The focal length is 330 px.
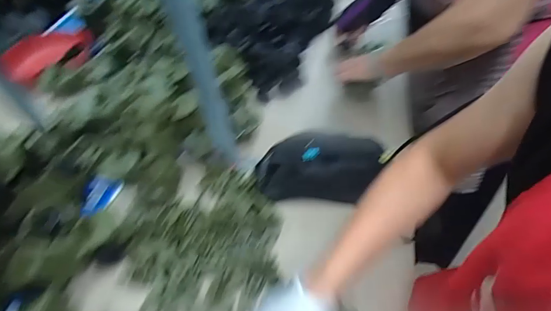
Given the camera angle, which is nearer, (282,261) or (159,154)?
(282,261)

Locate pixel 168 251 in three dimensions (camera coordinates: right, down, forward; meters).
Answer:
(-0.178, 0.160, 0.552)

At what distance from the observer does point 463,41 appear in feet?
1.53

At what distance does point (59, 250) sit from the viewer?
1.755 feet

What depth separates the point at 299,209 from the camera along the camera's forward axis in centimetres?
59.8

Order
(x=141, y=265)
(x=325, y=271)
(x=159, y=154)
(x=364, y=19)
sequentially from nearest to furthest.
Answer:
1. (x=325, y=271)
2. (x=141, y=265)
3. (x=159, y=154)
4. (x=364, y=19)

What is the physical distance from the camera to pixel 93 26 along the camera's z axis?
3.400 ft

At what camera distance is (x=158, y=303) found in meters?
0.51

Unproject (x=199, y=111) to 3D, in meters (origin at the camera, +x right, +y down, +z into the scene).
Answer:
(-0.145, -0.083, 0.632)

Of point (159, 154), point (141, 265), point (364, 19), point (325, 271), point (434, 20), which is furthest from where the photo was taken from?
point (364, 19)

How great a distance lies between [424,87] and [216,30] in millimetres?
540

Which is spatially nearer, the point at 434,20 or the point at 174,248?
the point at 434,20

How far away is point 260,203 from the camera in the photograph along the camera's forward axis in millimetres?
598

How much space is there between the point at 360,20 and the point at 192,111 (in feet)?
1.70

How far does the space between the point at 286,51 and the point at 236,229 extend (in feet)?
1.73

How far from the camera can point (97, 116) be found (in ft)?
2.09

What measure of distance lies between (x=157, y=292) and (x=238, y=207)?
0.608 ft

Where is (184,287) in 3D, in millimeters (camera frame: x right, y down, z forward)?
(-142, 207, 520)

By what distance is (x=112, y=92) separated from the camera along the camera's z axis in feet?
2.22

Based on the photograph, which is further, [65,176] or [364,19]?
[364,19]

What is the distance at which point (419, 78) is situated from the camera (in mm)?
697

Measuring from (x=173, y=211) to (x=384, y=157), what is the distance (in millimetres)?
386

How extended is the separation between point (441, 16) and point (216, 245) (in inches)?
19.40
